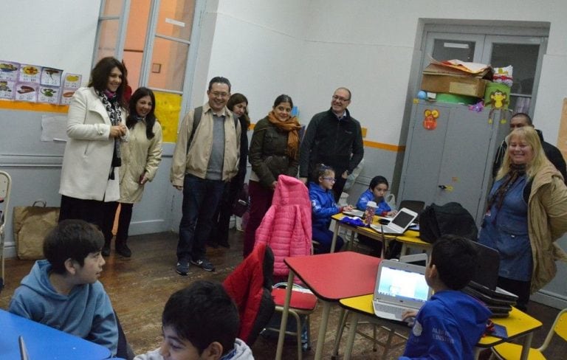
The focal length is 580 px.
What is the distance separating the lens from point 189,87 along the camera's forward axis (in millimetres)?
5801

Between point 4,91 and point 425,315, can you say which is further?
point 4,91

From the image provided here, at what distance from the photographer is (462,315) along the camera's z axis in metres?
2.14

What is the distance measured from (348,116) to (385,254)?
5.08 ft

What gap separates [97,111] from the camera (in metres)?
4.11

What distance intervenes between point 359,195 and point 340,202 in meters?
0.31

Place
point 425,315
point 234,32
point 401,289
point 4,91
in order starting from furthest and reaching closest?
point 234,32 → point 4,91 → point 401,289 → point 425,315

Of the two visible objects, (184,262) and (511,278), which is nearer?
(511,278)

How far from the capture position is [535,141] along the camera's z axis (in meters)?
3.39

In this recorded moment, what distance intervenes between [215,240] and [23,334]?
4.01 m

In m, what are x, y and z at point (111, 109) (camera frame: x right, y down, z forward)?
(-1.26, -0.52, 4.21)

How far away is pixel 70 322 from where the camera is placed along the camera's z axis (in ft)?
6.50

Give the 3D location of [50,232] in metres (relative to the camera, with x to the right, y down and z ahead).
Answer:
(-0.84, 0.19, 2.06)

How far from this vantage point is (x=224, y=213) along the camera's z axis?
5723mm

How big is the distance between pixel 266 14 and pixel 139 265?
10.6ft

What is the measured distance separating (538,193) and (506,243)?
36cm

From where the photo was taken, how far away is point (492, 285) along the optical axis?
2730mm

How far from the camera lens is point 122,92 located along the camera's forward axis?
13.9ft

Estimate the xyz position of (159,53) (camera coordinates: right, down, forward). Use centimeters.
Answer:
(-117, -119, 542)

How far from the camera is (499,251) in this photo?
3475 mm

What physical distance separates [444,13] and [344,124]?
6.51 feet

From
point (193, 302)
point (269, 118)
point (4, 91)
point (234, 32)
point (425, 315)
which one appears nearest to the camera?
point (193, 302)

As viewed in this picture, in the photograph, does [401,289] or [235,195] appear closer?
[401,289]
